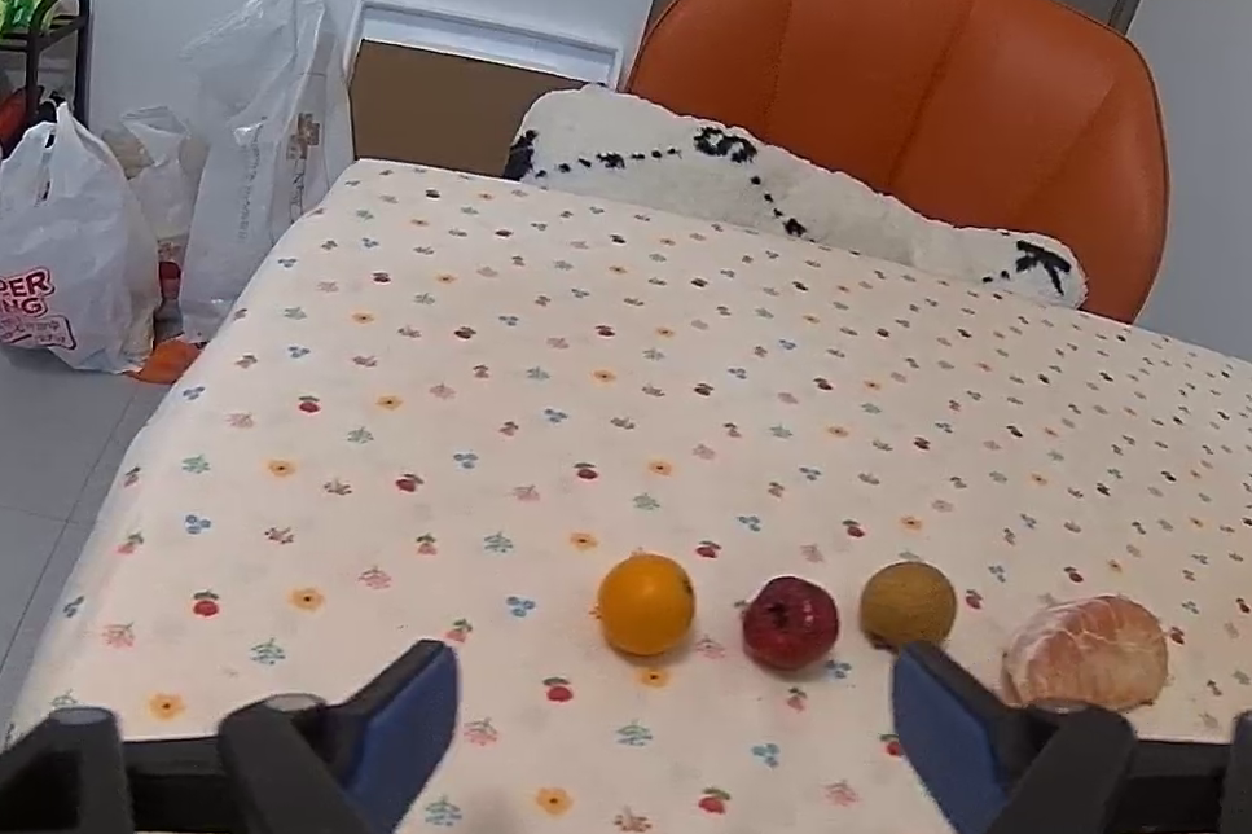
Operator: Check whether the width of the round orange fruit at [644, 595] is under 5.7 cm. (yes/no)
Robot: Yes
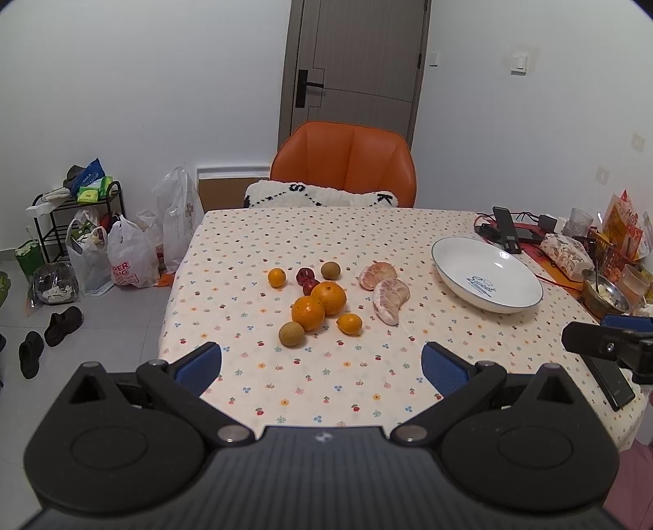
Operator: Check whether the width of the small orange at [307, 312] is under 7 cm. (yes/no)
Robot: Yes
